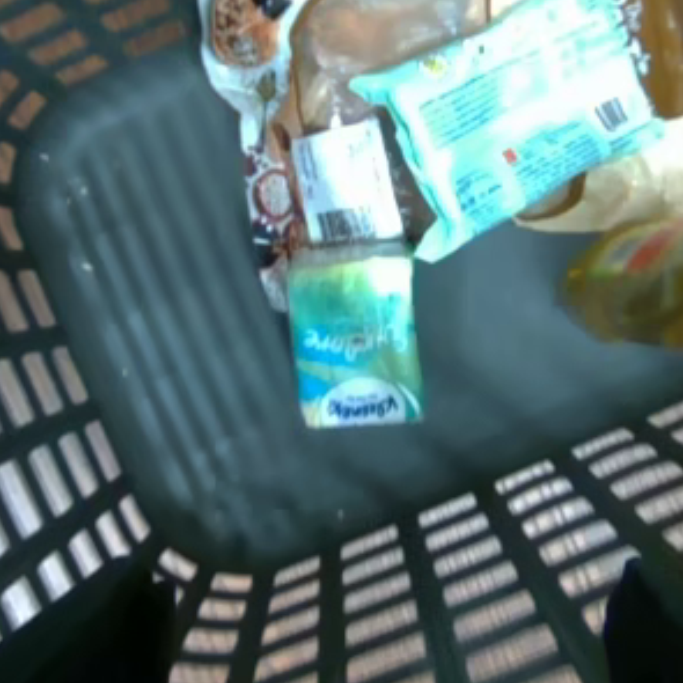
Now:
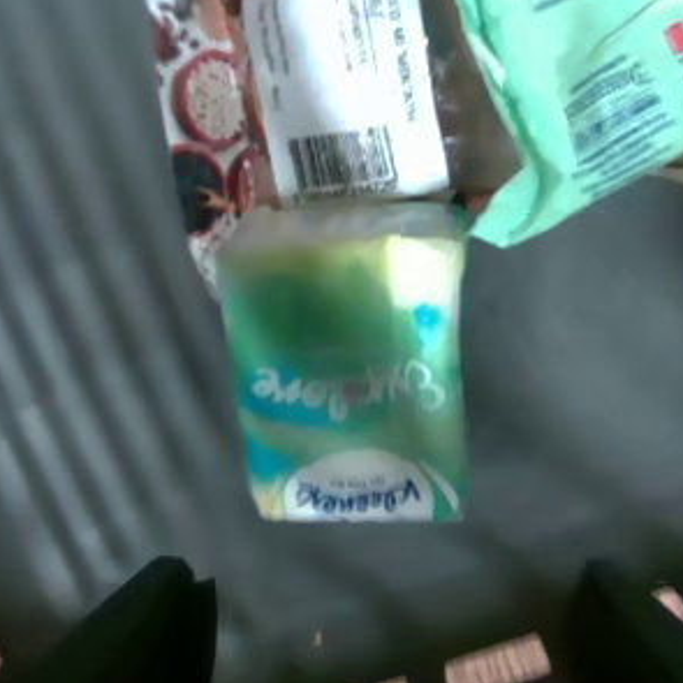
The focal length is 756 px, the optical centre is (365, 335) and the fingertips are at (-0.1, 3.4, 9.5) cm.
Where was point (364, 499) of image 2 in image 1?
[365, 409]
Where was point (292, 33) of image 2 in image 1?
[318, 159]
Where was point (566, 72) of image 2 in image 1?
[453, 175]
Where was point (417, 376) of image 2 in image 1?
[392, 333]
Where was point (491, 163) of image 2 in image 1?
[423, 220]
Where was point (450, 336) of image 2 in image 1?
[408, 310]
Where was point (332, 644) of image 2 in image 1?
[348, 515]
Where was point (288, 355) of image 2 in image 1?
[322, 322]
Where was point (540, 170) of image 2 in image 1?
[445, 222]
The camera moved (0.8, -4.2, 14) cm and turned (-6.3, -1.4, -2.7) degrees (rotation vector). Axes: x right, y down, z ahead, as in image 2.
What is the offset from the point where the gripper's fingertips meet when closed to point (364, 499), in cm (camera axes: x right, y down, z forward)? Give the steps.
Same point in image 1: (365, 409)
Lens distortion: small
With the camera's turn undone = (365, 409) rotated by (6.3, 1.4, 2.7) degrees = (382, 326)
Shift in y = 326 - 499 = -173 px
Pixels from centre = 326 - 335 = -9 px
Depth = (focal length · move down - pixels from centre · move ahead) / shift = (756 · (-4.2) - (-9) · 14) / (-173) = (-3175.2 - (-126)) / (-173) = -3049.2 / (-173) = 17.6 cm
Right of the camera = (x - centre x) · depth / focal length = (364 - 365) · 17.6 / 756 = 0.0 cm
Down from the camera = (y - centre y) · depth / focal length = (499 - 335) · 17.6 / 756 = 3.8 cm
From the fingertips = (right, down, depth) - fingertips = (0.0, 3.8, 17.6) - (-0.1, 3.4, 9.5) = (0.1, 0.4, 8.1) cm
Between the fingers? no
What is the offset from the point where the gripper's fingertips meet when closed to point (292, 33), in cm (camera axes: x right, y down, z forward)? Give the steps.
Same point in image 1: (318, 159)
Lens distortion: small
With the camera's turn undone = (318, 159) rotated by (6.3, 1.4, 2.7) degrees = (346, 67)
Shift in x = 346 - 292 = 54 px
Pixels from centre = 346 - 365 = -19 px
Depth = (focal length · move right - pixels from centre · move ahead) / shift = (756 · 0.8 - (-19) · 14) / 54 = (604.8 - (-266)) / 54 = 870.8 / 54 = 16.1 cm
Right of the camera = (x - centre x) · depth / focal length = (292 - 365) · 16.1 / 756 = -1.6 cm
Down from the camera = (y - centre y) · depth / focal length = (33 - 335) · 16.1 / 756 = -6.4 cm
From the fingertips = (right, down, depth) - fingertips = (-1.6, -6.4, 16.1) - (-0.1, 3.4, 9.5) = (-1.5, -9.8, 6.6) cm
Between the fingers? no
